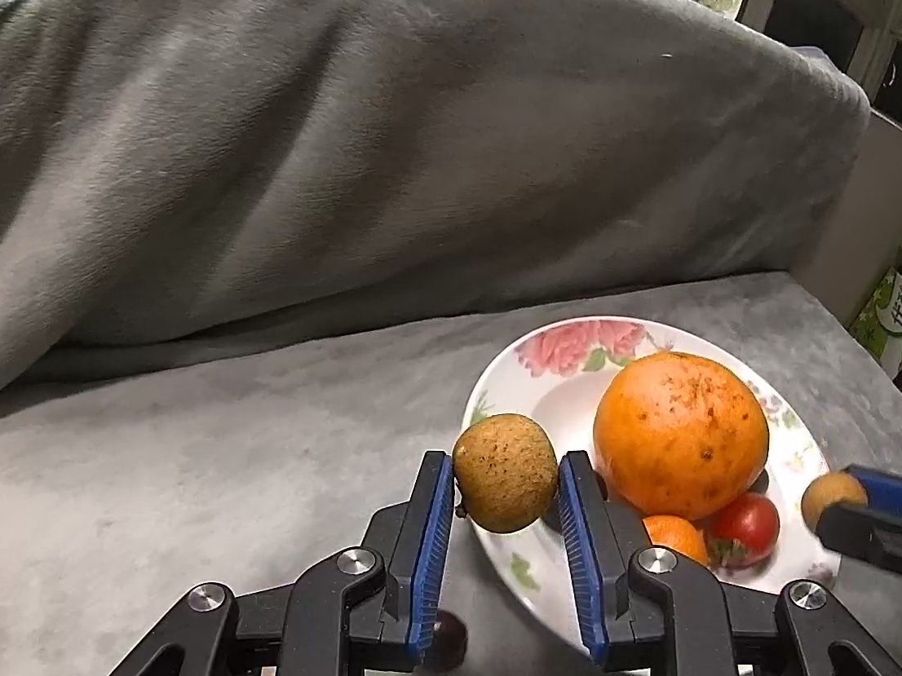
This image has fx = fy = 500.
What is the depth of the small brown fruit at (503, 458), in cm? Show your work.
True span ≈ 2.9 cm
Endpoints: (495, 416), (519, 530)
Span in pixels = sqrt((519 - 495)^2 + (530 - 416)^2) = 116 px
Depth = focal length * true span / span in pixels = 500 * 2.9 / 116 = 12.5 cm
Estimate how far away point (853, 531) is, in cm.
12.3
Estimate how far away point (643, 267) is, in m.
0.325
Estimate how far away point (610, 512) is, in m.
0.095
